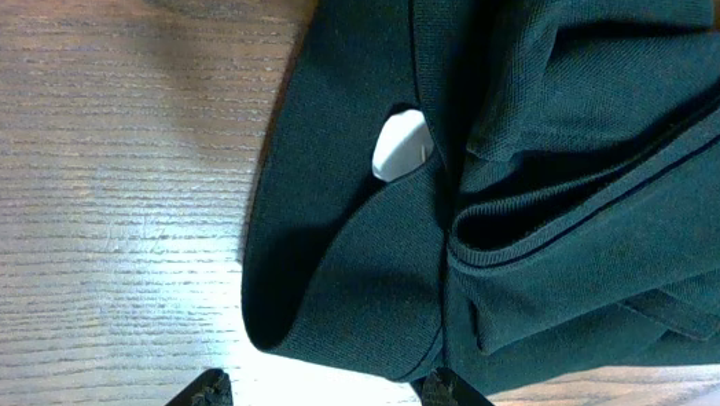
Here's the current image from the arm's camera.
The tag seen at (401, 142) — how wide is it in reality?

2.2 centimetres

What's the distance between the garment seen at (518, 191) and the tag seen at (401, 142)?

4.5 centimetres

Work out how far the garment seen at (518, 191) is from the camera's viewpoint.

15.2 centimetres

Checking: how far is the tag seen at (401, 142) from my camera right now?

16.6 centimetres

